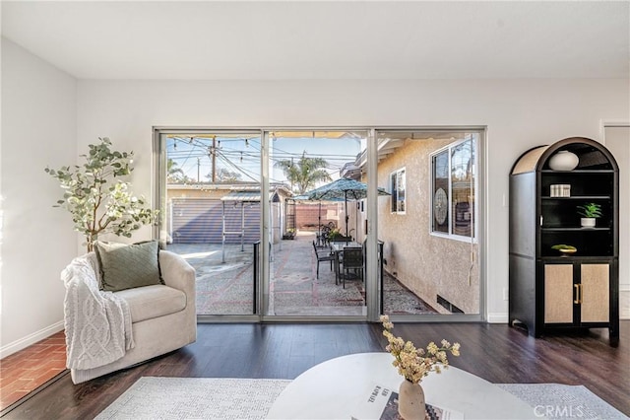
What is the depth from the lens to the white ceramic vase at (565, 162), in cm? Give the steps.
Edges: (548, 160), (579, 160)
True size across the line of sight: about 29.6 cm
Apparent size = 579 - 548 = 31 px
Focal length: about 310 px
Depth = focal length * true size / apparent size = 310 * 29.6 / 31 = 296.0 cm
